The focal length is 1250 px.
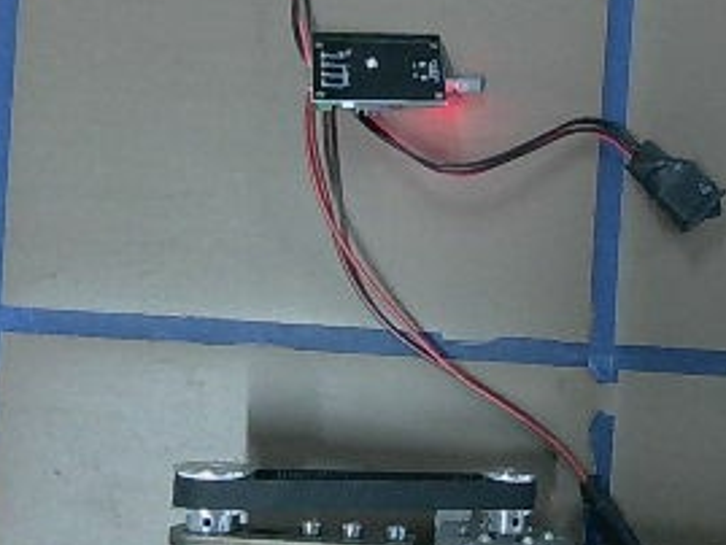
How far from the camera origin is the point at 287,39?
0.497 m

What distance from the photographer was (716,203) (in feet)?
1.522

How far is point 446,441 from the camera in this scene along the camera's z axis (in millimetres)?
487

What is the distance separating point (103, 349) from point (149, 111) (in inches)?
3.72

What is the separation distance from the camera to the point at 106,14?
504mm

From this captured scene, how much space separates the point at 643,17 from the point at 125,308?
0.233 meters

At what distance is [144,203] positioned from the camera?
1.645 feet

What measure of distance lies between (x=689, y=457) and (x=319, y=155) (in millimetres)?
186

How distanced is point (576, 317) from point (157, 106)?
7.22 inches

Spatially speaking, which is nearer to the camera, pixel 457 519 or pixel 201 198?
pixel 457 519

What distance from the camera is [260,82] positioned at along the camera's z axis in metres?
0.498

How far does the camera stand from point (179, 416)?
0.498 meters

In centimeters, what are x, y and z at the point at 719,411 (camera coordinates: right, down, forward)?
(13.8, 5.4, 47.6)

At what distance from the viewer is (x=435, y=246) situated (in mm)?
489

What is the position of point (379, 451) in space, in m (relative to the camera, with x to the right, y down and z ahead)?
(0.007, 0.070, 0.490)

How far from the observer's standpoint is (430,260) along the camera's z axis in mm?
489

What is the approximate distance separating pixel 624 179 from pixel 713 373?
3.29 inches

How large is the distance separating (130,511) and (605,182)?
225 millimetres

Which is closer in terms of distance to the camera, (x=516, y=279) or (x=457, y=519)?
(x=457, y=519)

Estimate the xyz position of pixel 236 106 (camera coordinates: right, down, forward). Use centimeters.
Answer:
(-4.9, -6.5, 49.8)
